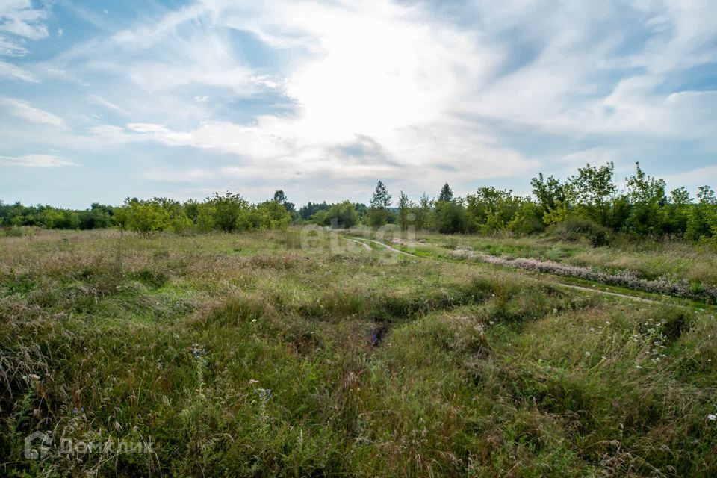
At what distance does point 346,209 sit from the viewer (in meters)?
77.3

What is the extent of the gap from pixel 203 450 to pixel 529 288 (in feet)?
33.6

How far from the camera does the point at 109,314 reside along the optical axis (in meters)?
6.11

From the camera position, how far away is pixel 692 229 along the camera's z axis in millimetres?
19344

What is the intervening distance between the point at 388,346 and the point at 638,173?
28.2 meters

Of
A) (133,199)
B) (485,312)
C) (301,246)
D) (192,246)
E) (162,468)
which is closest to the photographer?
(162,468)

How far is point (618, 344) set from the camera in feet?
18.9

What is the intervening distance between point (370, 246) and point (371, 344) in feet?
64.6

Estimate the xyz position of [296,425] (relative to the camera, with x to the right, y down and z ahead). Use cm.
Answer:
(-78, 237, 387)

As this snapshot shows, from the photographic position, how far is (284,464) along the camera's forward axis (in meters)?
3.29

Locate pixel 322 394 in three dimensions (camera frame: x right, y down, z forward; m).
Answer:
(-0.53, 2.26, 4.42)

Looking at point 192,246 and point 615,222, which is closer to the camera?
point 192,246

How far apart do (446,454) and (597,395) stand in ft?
8.98

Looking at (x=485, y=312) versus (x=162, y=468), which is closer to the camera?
(x=162, y=468)

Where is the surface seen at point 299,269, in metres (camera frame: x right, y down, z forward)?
(-2.49, 1.28, 12.91)

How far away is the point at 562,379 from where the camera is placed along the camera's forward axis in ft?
15.6

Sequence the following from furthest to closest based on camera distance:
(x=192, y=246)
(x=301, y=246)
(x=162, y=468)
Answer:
1. (x=301, y=246)
2. (x=192, y=246)
3. (x=162, y=468)

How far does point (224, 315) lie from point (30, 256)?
36.8ft

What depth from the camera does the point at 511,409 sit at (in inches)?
167

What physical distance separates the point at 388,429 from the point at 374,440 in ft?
0.68

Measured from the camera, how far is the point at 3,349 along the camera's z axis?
421 centimetres

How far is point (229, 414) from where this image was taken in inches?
140

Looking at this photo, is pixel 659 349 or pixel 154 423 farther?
pixel 659 349
